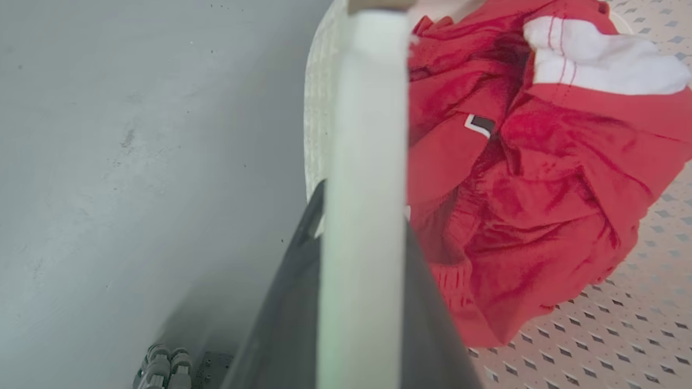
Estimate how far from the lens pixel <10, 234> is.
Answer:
It's 0.377 meters away.
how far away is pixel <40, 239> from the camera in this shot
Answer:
0.384 meters.
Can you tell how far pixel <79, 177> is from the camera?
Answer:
Approximately 0.377 meters.
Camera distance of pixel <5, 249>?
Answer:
Pixel <5, 249> sits about 0.379 meters away.
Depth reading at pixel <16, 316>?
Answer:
About 0.394 meters from the camera.
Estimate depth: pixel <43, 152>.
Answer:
That's 0.365 meters.
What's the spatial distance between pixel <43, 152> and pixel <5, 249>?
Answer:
It comes to 0.106 meters.
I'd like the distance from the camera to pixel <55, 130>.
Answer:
It's roughly 0.360 meters from the lens.
